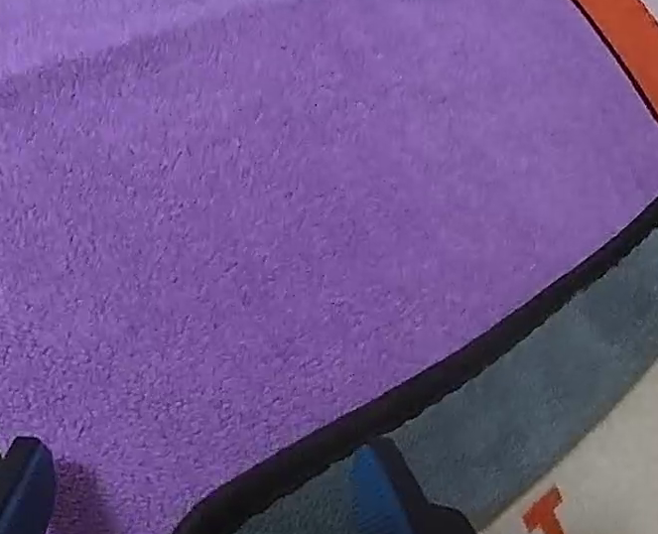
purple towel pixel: (228, 100)
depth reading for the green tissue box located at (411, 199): Not visible
